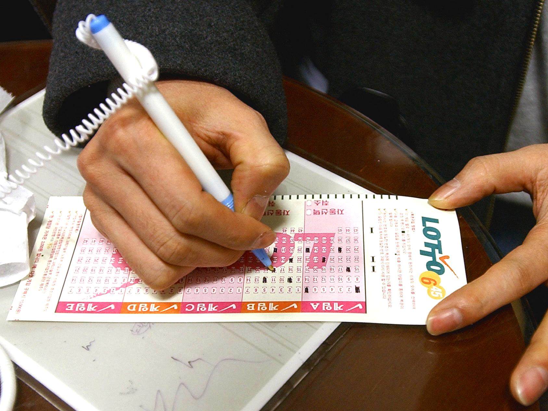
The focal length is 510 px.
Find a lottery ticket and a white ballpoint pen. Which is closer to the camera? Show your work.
Lottery ticket: pixel (300, 287), depth ≈ 24.0 cm
White ballpoint pen: pixel (163, 116), depth ≈ 19.8 cm
Comparison: 19.8 < 24.0
Closer to the camera: white ballpoint pen
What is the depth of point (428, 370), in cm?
22.3
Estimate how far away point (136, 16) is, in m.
0.26
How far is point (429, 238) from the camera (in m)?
0.26
